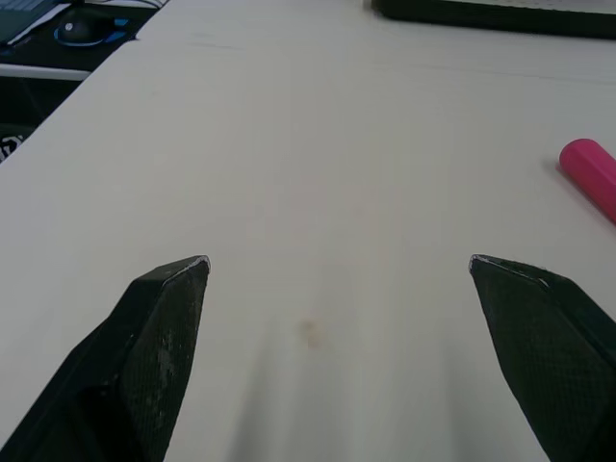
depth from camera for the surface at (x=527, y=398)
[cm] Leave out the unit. 7.8
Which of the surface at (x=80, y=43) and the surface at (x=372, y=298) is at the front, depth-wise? surface at (x=372, y=298)
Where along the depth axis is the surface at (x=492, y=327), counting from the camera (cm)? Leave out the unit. 9.3
